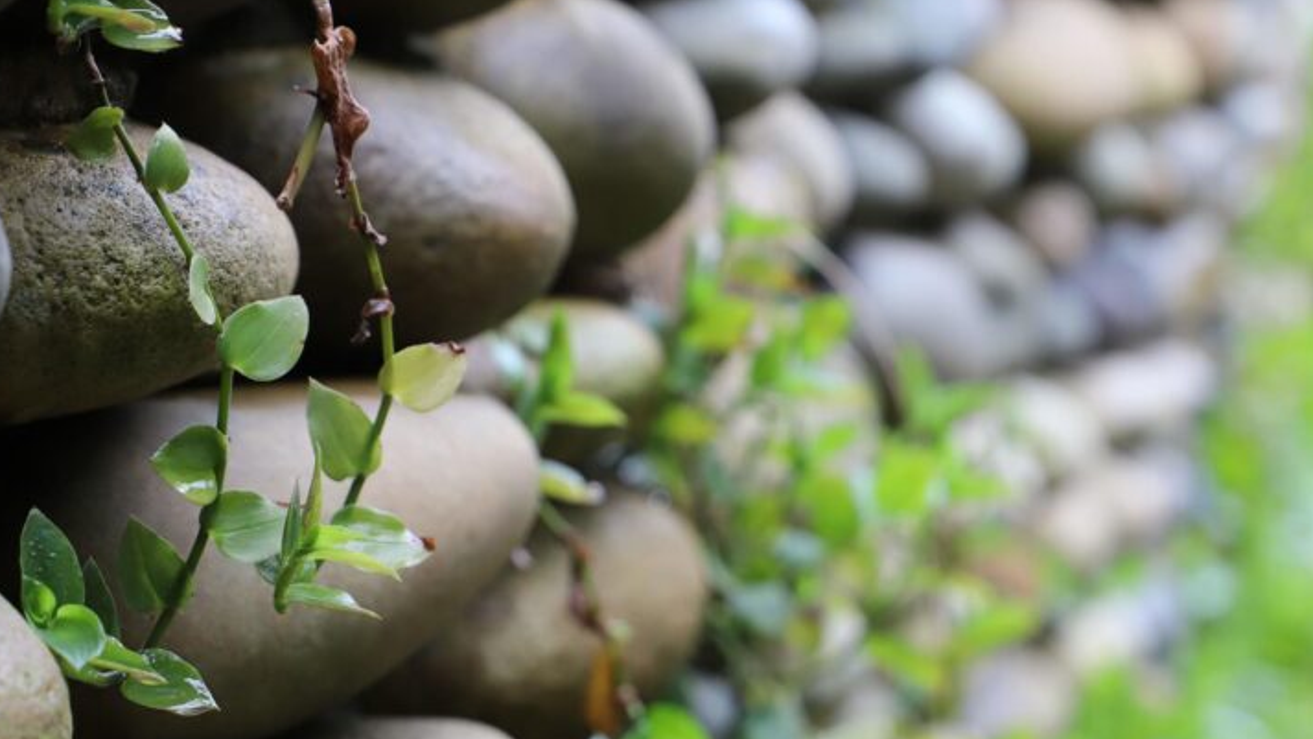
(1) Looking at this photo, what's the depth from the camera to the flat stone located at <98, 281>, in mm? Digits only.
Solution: 659
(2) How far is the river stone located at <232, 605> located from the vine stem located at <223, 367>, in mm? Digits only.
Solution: 68
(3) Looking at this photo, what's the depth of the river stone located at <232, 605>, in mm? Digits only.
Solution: 705
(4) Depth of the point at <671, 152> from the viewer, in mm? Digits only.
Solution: 935
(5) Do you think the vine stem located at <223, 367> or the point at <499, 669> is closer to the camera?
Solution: vine stem located at <223, 367>
